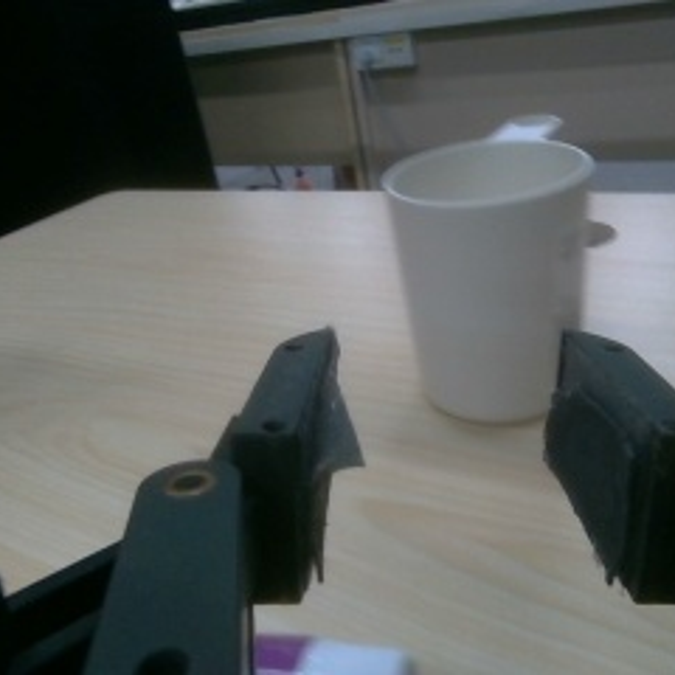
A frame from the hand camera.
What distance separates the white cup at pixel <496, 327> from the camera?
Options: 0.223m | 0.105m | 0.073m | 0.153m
0.223m

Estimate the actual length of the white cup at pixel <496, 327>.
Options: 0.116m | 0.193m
0.116m

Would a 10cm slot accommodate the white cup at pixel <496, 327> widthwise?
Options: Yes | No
Yes

